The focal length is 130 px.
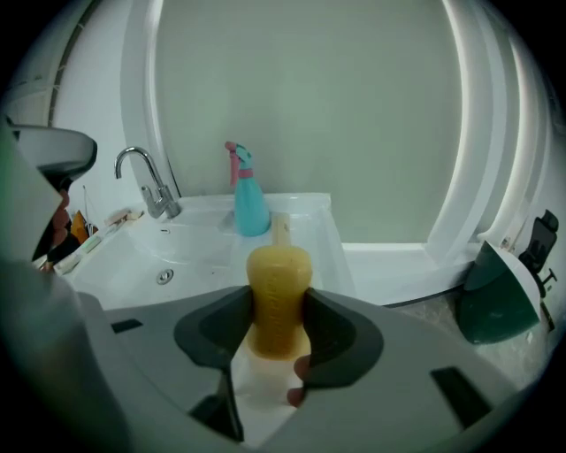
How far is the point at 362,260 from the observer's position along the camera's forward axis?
62.1 centimetres

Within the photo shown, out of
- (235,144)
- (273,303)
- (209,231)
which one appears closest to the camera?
(273,303)

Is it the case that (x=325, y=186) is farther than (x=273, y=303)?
Yes

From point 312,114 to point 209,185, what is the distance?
1.750 feet

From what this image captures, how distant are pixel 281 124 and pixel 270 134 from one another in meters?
0.057

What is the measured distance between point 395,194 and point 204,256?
0.793m

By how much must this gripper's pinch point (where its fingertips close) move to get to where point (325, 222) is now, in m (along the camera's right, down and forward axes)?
(0.103, -0.057, 0.191)

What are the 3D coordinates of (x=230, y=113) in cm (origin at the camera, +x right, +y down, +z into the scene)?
(-19.8, -41.6, 39.8)

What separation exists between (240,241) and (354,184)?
0.490 m

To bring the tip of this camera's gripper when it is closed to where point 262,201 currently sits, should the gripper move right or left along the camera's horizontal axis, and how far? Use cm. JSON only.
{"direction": "left", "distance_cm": 3.8}

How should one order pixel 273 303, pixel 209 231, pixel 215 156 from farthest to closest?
pixel 215 156, pixel 209 231, pixel 273 303

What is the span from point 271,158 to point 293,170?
3.84 inches

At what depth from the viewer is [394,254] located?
613mm

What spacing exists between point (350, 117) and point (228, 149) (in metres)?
0.449

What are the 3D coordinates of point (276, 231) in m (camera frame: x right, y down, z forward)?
(-0.015, 0.016, 0.293)

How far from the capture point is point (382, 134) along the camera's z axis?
14.81 inches

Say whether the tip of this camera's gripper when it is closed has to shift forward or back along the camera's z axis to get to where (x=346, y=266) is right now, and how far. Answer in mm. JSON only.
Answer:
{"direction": "forward", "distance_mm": 90}

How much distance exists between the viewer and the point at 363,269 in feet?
1.933

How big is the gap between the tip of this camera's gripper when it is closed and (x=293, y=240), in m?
0.189

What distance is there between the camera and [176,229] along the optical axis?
339 millimetres

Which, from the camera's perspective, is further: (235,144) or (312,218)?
(312,218)

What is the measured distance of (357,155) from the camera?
1.434 ft

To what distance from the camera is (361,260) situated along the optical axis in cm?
62.1

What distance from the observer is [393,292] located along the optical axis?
0.486 metres

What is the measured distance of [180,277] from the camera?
343mm

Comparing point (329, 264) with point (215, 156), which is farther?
point (215, 156)

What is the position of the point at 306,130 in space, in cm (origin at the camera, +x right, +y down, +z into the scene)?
(8.4, -33.4, 41.5)
